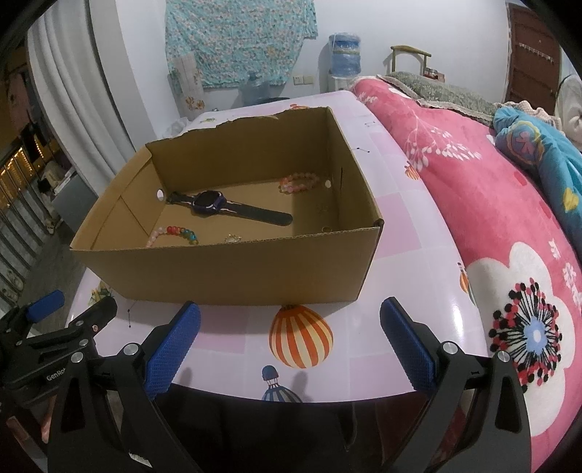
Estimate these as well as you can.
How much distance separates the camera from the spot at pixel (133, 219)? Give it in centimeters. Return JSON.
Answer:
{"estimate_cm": 26.7}
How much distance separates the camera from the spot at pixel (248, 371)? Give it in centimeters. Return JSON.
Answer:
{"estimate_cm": 17.9}
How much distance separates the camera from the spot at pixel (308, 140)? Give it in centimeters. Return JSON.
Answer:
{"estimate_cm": 29.4}
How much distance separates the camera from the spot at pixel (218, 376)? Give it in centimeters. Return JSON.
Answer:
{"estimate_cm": 17.7}
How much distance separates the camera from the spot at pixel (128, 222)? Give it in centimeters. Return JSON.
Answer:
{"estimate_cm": 25.6}
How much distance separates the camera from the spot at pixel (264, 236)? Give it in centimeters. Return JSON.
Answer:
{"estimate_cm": 27.5}
